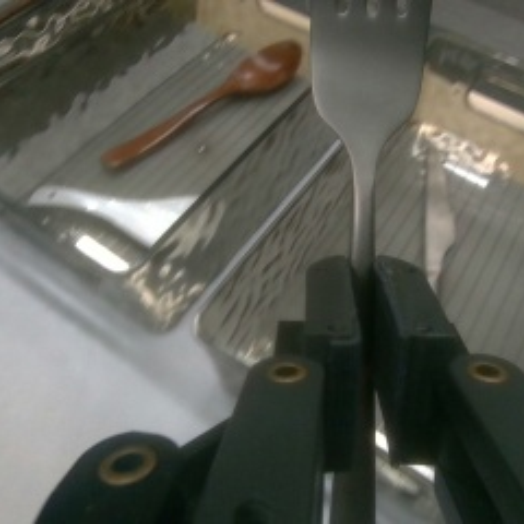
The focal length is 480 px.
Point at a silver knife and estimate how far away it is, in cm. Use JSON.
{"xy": [439, 212], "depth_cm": 33.3}
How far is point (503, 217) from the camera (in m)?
0.337
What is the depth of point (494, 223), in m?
0.334
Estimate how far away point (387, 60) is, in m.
0.086
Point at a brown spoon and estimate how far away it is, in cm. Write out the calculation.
Pixel: (265, 70)
Endpoints: (107, 151), (300, 53)
Size in the image = sqrt((300 - 107)^2 + (151 - 53)^2) = 216 px
Real size: about 16.8 cm
Depth = focal length * real size / size in the image = 480 * 16.8 / 216 = 37.3 cm
